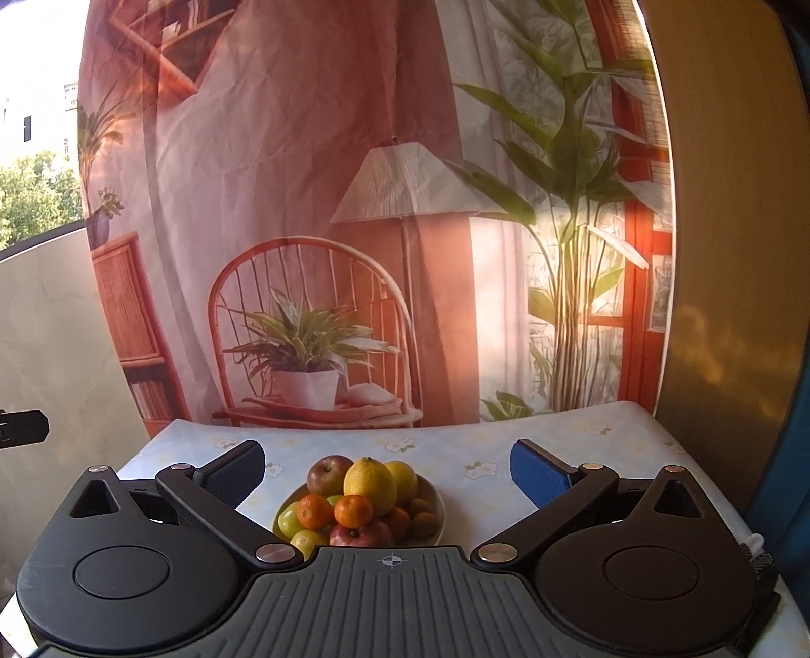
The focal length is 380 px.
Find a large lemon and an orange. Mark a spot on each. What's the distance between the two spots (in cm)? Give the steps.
Large lemon: pixel (369, 478), depth: about 35.1 cm
Orange: pixel (353, 510), depth: about 32.6 cm
Difference in the image plane: about 2.8 cm
Depth difference = 35.1 - 32.6 = 2.5 cm
Total distance = sqrt(difference in the image plane^2 + depth difference^2) = sqrt(2.8^2 + 2.5^2) = 3.8 cm
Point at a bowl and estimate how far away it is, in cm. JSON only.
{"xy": [426, 490], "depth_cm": 42.1}
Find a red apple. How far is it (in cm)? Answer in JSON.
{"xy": [375, 535], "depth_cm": 31.8}
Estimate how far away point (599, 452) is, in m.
0.450
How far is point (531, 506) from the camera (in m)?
0.391
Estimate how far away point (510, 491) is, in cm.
42.2
